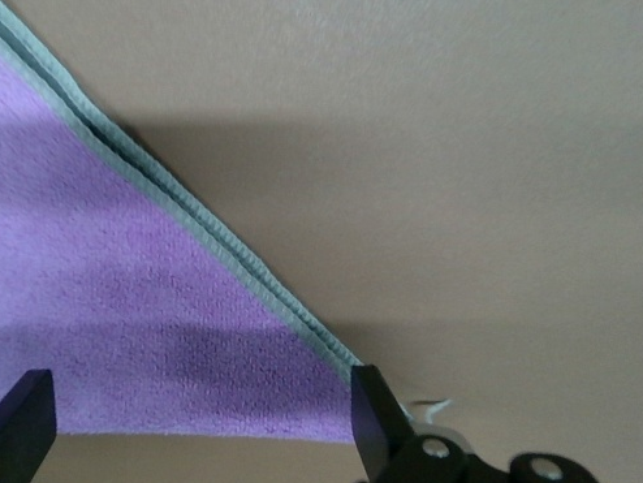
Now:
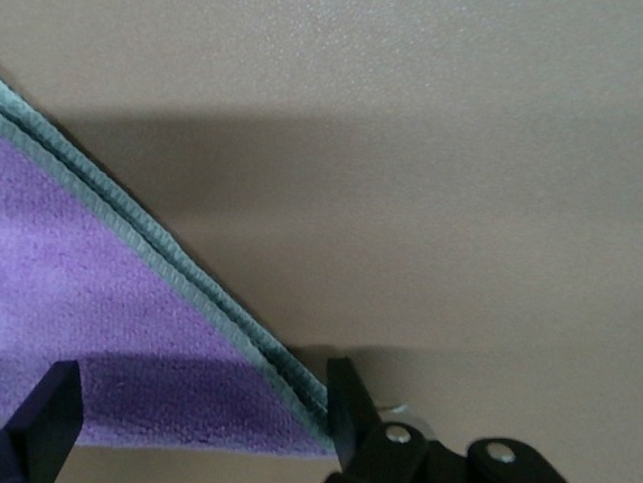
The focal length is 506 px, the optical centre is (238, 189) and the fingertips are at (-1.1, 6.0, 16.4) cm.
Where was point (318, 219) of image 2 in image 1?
[341, 210]
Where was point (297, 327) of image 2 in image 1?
[332, 305]
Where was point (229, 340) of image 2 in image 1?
[278, 316]
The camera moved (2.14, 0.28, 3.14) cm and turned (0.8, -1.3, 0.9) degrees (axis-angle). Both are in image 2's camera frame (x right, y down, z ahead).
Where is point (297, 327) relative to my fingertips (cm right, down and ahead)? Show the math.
Match in image 1: (332, 305)
Lens distortion: small
Corrected for the turn = (332, 305) rotated by (-0.8, 1.3, -0.9) degrees = (346, 311)
Parallax in x = 346 - 297 = 49 px
Pixels from centre = 346 - 238 = 108 px
Depth = (focal length × move right - pixels from centre × move ahead) / parallax = (506 × 2.14 - 108 × 3.14) / 49 = (1082.84 - 339.12) / 49 = 743.72 / 49 = 15.2 cm
Right of the camera = (x - centre x) × depth / focal length = (297 - 238) × 15.2 / 506 = 1.8 cm
Down from the camera = (y - centre y) × depth / focal length = (327 - 189) × 15.2 / 506 = 4.1 cm
From the fingertips = (right, down, depth) - fingertips = (1.8, 4.1, 15.2) - (-1.1, 6.0, 16.4) = (2.9, -1.9, -1.2) cm
Between the fingers? no
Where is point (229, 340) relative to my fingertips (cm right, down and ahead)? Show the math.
Match in image 1: (278, 316)
Lens distortion: small
Corrected for the turn = (278, 316) rotated by (-0.8, 1.3, -0.9) degrees = (292, 323)
Parallax in x = 292 - 229 = 63 px
Pixels from centre = 292 - 238 = 54 px
Depth = (focal length × move right - pixels from centre × move ahead) / parallax = (506 × 2.14 - 54 × 3.14) / 63 = (1082.84 - 169.56) / 63 = 913.28 / 63 = 14.5 cm
Right of the camera = (x - centre x) × depth / focal length = (229 - 238) × 14.5 / 506 = -0.3 cm
Down from the camera = (y - centre y) × depth / focal length = (340 - 189) × 14.5 / 506 = 4.3 cm
From the fingertips = (right, down, depth) - fingertips = (-0.3, 4.3, 14.5) - (-1.1, 6.0, 16.4) = (0.8, -1.7, -1.9) cm
Between the fingers? no
